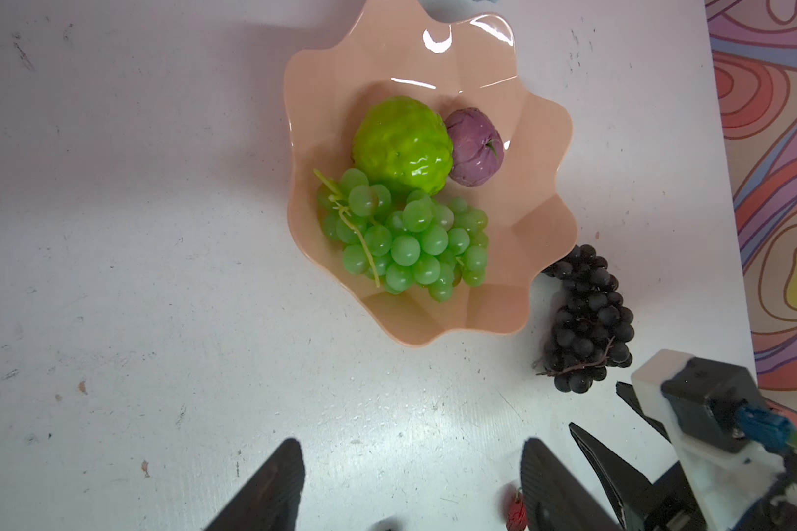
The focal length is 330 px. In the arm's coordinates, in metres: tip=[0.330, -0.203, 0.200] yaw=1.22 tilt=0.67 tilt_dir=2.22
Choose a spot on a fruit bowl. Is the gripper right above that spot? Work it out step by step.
Fruit bowl: at (449, 66)
Going straight down, the gripper lands at: (314, 359)
Error right in the picture ≈ 0.102 m
Error up in the picture ≈ 0.231 m
Picture right, in the arm's axes = (cos(yaw), sin(yaw)) = (cos(1.22), sin(1.22)) = (0.344, 0.939)
Picture up, in the arm's axes = (-sin(yaw), cos(yaw)) = (-0.939, 0.344)
Move = error right × picture right + error up × picture up = 0.102 × (0.344, 0.939) + 0.231 × (-0.939, 0.344) = (-0.182, 0.175) m
Goal = tip + move = (0.330, -0.203) + (-0.182, 0.175) = (0.148, -0.028) m
Distance to move = √((-0.182)² + 0.175²) = 0.252 m
Lined up (within 0.02 m)? 0.252 ≥ 0.02, so no
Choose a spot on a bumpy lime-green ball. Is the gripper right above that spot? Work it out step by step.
Bumpy lime-green ball: at (403, 146)
Going straight down, the gripper lands at: (314, 359)
Error right in the picture ≈ 0.045 m
Error up in the picture ≈ 0.140 m
Picture right, in the arm's axes = (cos(yaw), sin(yaw)) = (cos(1.22), sin(1.22)) = (0.344, 0.939)
Picture up, in the arm's axes = (-sin(yaw), cos(yaw)) = (-0.939, 0.344)
Move = error right × picture right + error up × picture up = 0.045 × (0.344, 0.939) + 0.140 × (-0.939, 0.344) = (-0.116, 0.090) m
Goal = tip + move = (0.330, -0.203) + (-0.116, 0.090) = (0.214, -0.113) m
Distance to move = √((-0.116)² + 0.090²) = 0.147 m
Lined up (within 0.02 m)? 0.147 ≥ 0.02, so no
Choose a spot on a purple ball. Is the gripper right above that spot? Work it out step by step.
Purple ball: at (475, 137)
Going straight down, the gripper lands at: (314, 359)
Error right in the picture ≈ 0.112 m
Error up in the picture ≈ 0.163 m
Picture right, in the arm's axes = (cos(yaw), sin(yaw)) = (cos(1.22), sin(1.22)) = (0.344, 0.939)
Picture up, in the arm's axes = (-sin(yaw), cos(yaw)) = (-0.939, 0.344)
Move = error right × picture right + error up × picture up = 0.112 × (0.344, 0.939) + 0.163 × (-0.939, 0.344) = (-0.115, 0.161) m
Goal = tip + move = (0.330, -0.203) + (-0.115, 0.161) = (0.215, -0.042) m
Distance to move = √((-0.115)² + 0.161²) = 0.198 m
Lined up (within 0.02 m)? 0.198 ≥ 0.02, so no
